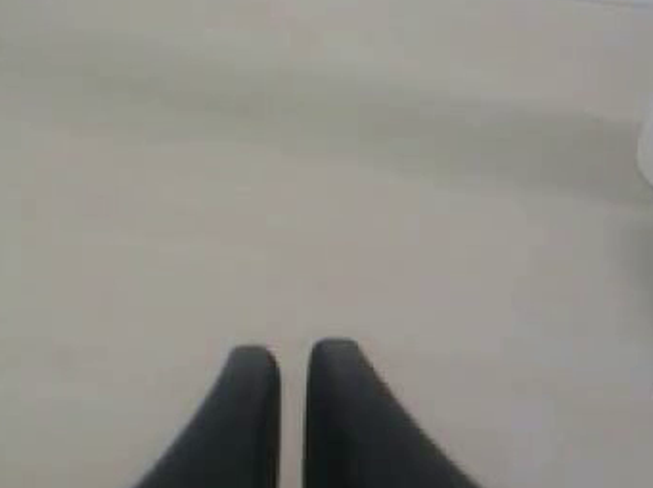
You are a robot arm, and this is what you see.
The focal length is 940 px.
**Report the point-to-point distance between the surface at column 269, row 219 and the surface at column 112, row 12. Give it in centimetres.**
22.1

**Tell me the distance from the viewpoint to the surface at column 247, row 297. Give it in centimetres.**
36.6

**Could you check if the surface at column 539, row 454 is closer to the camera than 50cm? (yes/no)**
Yes

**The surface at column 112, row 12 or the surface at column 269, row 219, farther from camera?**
surface at column 112, row 12

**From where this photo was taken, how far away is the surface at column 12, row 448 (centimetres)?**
29.9

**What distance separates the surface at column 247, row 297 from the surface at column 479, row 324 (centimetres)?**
9.0

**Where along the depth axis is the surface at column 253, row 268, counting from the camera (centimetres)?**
38.0

